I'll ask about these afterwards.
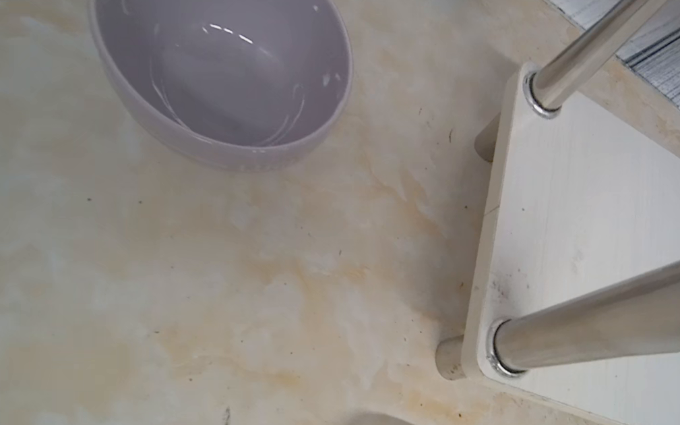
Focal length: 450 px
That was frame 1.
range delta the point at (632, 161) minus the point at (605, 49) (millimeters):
53
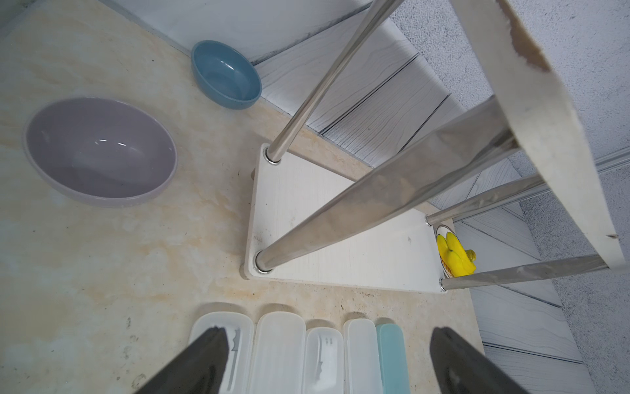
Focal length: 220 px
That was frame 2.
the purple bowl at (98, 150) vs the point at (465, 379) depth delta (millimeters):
187
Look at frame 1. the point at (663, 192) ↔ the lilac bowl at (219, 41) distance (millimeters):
303
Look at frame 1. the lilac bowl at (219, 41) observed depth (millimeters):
276
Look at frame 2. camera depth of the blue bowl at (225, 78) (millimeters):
415
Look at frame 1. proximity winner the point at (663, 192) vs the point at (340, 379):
point at (340, 379)
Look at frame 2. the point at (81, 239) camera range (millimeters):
235
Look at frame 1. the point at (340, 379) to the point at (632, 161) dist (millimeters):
242
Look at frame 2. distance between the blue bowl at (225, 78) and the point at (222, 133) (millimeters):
114
